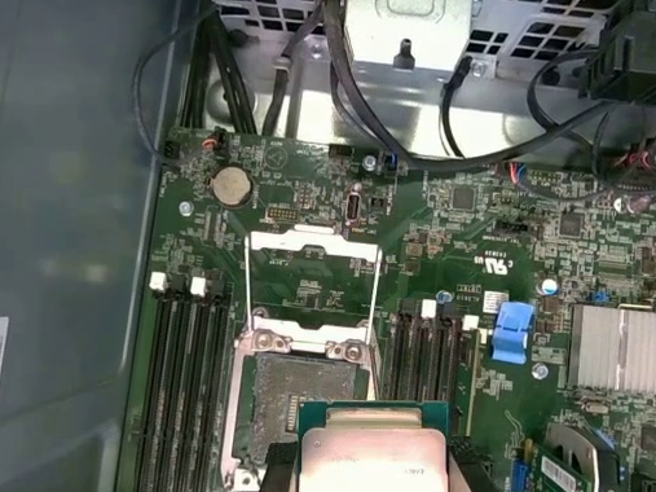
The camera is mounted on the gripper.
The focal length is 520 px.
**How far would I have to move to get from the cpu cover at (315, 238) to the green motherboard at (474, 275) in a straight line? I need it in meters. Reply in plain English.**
The Euclidean distance from the cpu cover at (315, 238) to the green motherboard at (474, 275) measures 0.086 m.

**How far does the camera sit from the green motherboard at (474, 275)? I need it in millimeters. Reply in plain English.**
The estimated depth of the green motherboard at (474, 275) from the camera is 268 mm.

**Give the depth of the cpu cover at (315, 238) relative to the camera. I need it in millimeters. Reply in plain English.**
In this image, the depth of the cpu cover at (315, 238) is roughly 271 mm.

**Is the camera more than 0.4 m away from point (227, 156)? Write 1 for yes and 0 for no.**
0

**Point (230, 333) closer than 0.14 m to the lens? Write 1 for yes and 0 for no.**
0

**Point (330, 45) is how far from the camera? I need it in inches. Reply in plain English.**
Relative to the camera, point (330, 45) sits at a depth of 8.3 in.

